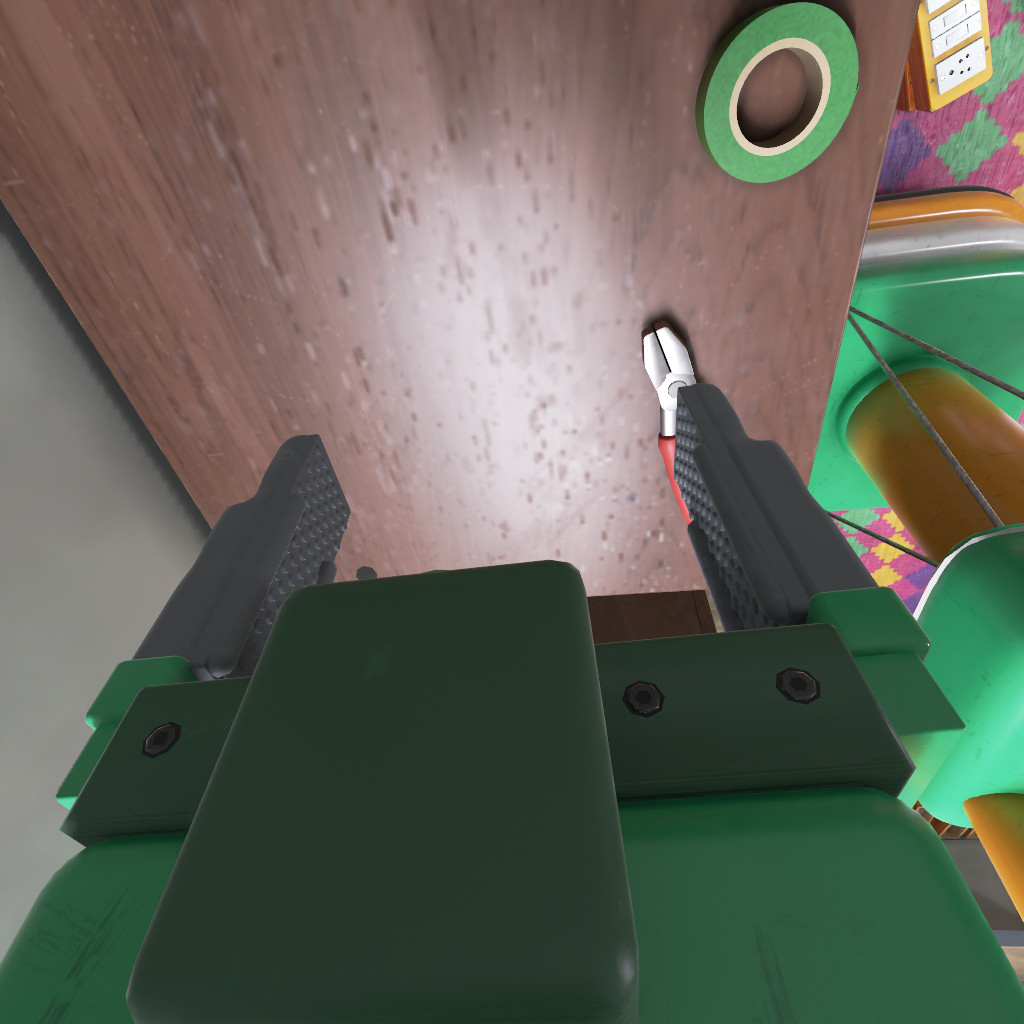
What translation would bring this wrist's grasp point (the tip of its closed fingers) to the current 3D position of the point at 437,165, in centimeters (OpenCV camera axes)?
(-3.4, -15.5, 12.2)

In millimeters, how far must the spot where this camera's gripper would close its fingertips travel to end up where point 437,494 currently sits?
260

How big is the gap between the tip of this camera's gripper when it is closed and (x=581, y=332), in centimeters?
19.9

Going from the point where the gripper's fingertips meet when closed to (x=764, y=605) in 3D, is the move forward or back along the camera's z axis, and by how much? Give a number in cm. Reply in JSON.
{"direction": "back", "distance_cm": 6.7}

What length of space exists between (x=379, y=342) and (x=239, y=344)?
0.087 m

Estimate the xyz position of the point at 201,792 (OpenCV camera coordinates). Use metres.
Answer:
(-0.036, 0.033, 0.066)

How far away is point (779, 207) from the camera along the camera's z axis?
284 millimetres

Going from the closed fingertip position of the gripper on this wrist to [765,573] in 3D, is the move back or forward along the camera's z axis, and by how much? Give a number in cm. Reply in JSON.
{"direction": "back", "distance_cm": 6.4}

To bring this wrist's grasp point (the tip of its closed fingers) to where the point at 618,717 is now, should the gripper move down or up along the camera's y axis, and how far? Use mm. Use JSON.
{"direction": "down", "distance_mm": 40}

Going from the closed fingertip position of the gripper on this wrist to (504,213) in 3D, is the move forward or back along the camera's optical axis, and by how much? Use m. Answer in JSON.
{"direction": "forward", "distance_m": 0.134}

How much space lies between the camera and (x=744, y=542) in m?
0.100

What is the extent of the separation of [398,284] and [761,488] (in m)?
0.268

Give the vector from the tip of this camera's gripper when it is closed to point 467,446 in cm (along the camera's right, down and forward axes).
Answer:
(-2.7, -2.8, 22.7)

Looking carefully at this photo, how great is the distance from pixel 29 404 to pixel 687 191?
0.379 metres

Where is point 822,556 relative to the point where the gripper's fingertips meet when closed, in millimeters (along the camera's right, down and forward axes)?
(54, 24, -65)

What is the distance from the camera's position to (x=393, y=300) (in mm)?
323

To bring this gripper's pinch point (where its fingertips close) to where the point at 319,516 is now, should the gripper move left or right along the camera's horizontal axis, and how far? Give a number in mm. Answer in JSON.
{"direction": "left", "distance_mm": 47}

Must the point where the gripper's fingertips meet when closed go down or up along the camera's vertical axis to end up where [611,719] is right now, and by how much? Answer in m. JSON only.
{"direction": "down", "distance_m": 0.040}

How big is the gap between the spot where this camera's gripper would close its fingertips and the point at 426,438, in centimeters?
23.4

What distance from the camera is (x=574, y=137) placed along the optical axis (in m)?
0.269
